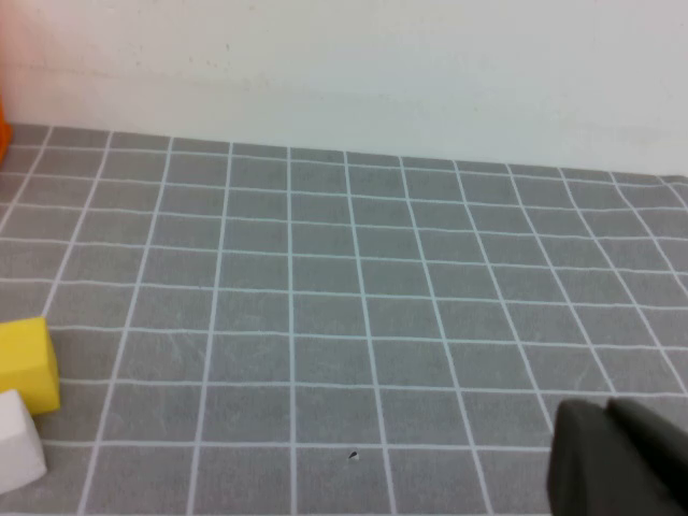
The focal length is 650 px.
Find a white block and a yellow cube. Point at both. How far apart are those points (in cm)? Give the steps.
White block: at (23, 461), depth ≈ 29.8 cm
Yellow cube: at (27, 354), depth ≈ 32.2 cm
Difference in the image plane ≈ 4.7 cm
Depth difference = 32.2 − 29.8 = 2.4 cm
Straight-line distance = √(difference in the image plane² + depth difference²) = √(4.7² + 2.4²) = 5.3 cm
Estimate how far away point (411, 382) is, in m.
0.392
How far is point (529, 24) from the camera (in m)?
0.520
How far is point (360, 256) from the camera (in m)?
0.476
